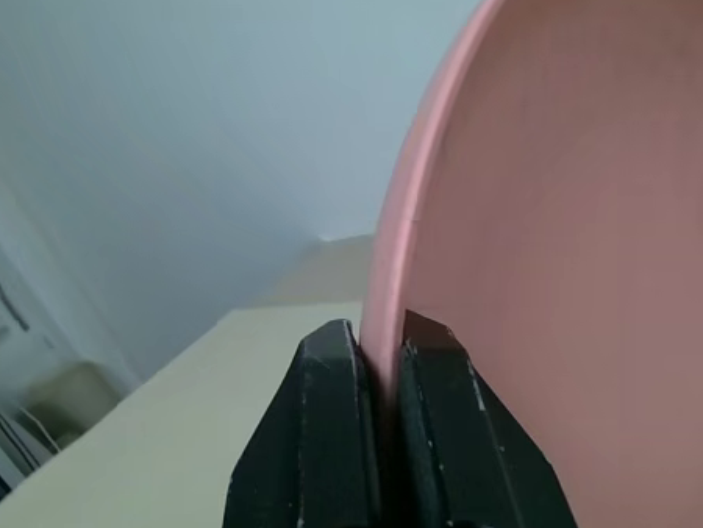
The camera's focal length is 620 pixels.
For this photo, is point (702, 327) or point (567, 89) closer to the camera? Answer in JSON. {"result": "point (567, 89)"}
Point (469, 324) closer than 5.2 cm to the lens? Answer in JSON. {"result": false}
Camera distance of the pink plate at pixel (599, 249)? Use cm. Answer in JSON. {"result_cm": 13.9}
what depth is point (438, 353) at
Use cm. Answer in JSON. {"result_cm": 7.5}
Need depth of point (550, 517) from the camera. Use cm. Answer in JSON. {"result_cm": 6.2}
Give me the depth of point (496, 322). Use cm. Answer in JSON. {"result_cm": 11.8}
